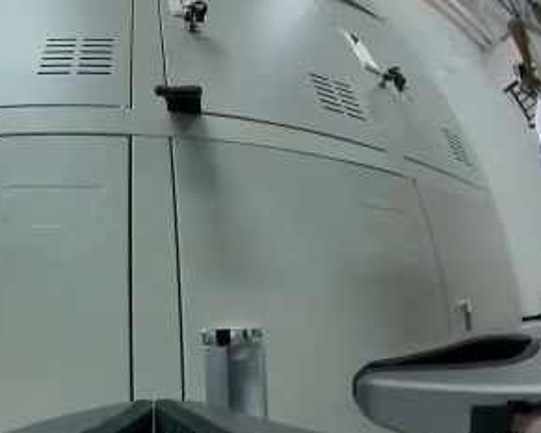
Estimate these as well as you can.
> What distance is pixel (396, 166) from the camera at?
Estimated at 34.8 centimetres.
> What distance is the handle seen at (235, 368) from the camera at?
Estimated at 15.8 centimetres.
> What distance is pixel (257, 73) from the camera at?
Estimated at 29.8 centimetres.
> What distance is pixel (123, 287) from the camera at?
Estimated at 14.5 centimetres.
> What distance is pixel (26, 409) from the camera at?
Estimated at 8.6 centimetres.
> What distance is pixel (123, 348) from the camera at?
Estimated at 13.0 centimetres.
